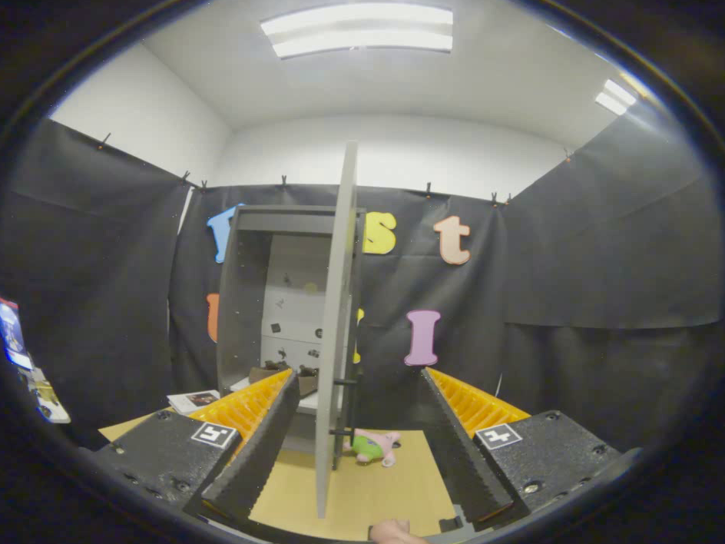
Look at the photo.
**Between the spot at (x=416, y=256) and the booklet at (x=192, y=399), what's the distance?**
roughly 129.1 cm

**Could you tell me how far apart the grey shoe cabinet at (x=249, y=304) and the spot at (x=281, y=167) really are?**
roughly 150.6 cm

**Is the booklet at (x=192, y=399) or is the spot at (x=231, y=216) the farther one from the camera?**
the spot at (x=231, y=216)

**How far off is the spot at (x=206, y=330) from whoever took this picture?**
roughly 107.6 cm

**Work out how far the spot at (x=281, y=167) is from the camera's viewpoint.**
roughly 176.8 cm

**Distance from camera: which is greater, the grey shoe cabinet at (x=249, y=304) or the spot at (x=206, y=387)?**
the spot at (x=206, y=387)

**How far does the spot at (x=160, y=362) lie from the point of view of this shot?**
roughly 93.1 cm

**What's the distance from my viewpoint to the spot at (x=193, y=247)?**
roughly 115.2 cm

